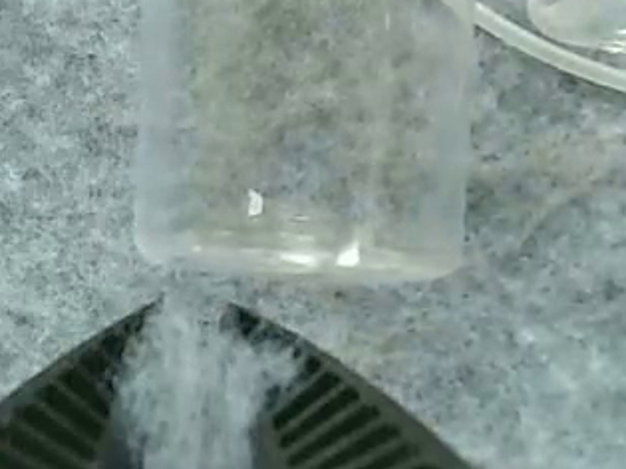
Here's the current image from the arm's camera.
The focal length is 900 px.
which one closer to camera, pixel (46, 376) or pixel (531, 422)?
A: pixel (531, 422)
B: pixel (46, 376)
B: pixel (46, 376)
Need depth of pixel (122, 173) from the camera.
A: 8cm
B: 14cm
B: 14cm
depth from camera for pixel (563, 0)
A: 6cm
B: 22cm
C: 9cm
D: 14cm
D: 14cm
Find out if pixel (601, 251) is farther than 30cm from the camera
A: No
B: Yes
A: No
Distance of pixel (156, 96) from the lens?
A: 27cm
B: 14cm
B: 14cm
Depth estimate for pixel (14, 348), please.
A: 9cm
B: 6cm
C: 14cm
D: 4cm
C: 14cm
